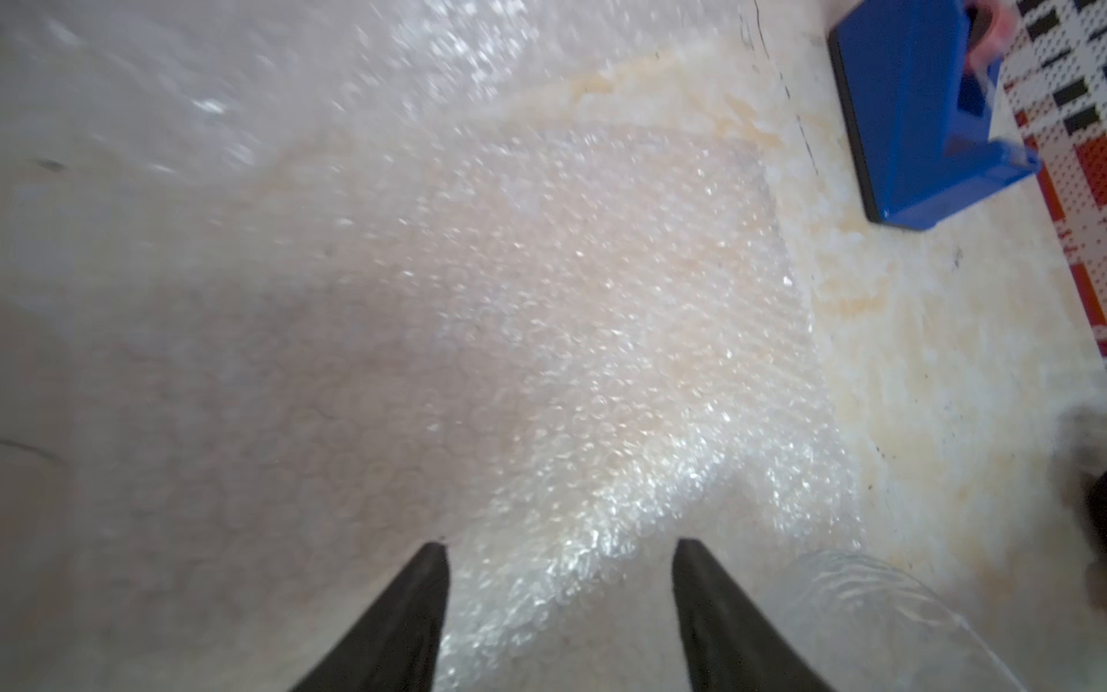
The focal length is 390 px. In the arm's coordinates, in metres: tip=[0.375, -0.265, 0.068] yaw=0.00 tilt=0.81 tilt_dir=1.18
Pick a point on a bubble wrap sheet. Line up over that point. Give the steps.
Bubble wrap sheet: at (569, 287)
Going straight down, the gripper lands at: (504, 527)
Error right in the picture ≈ 0.024 m
Error up in the picture ≈ 0.089 m
Picture right, in the arm's axes = (cos(yaw), sin(yaw)) = (cos(0.00), sin(0.00)) = (1.000, 0.000)
Picture up, in the arm's axes = (-sin(yaw), cos(yaw)) = (0.000, 1.000)
Move = error right × picture right + error up × picture up = 0.024 × (1.000, 0.000) + 0.089 × (0.000, 1.000) = (0.024, 0.089) m
Target = tip + move = (0.375, -0.265) + (0.024, 0.089) = (0.399, -0.176) m
Length of the move = √(0.024² + 0.089²) = 0.092 m
Lined up before the move (within 0.02 m)? 0.092 ≥ 0.02, so no
